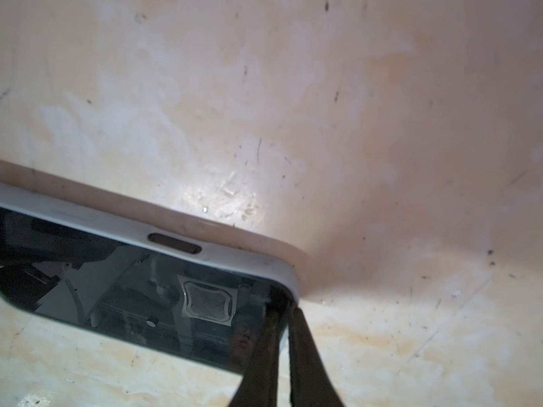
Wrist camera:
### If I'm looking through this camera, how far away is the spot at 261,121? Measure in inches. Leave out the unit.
2.8

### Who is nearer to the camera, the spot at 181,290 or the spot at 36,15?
spot at 36,15

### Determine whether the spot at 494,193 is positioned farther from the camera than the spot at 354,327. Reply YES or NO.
NO

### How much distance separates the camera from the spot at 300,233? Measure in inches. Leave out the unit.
3.5

